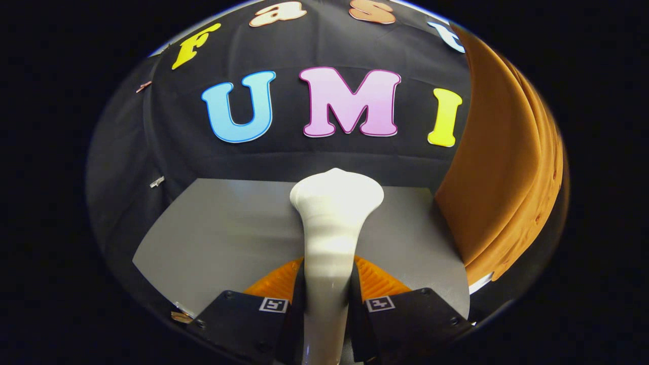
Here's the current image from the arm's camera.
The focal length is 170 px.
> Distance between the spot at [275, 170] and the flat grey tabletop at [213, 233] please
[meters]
0.482 meters
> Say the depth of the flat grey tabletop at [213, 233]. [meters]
0.210 meters
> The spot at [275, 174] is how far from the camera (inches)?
26.5 inches
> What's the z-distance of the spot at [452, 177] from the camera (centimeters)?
18.1 centimeters
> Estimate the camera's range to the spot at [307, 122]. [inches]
20.9 inches
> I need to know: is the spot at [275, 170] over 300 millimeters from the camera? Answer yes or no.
yes
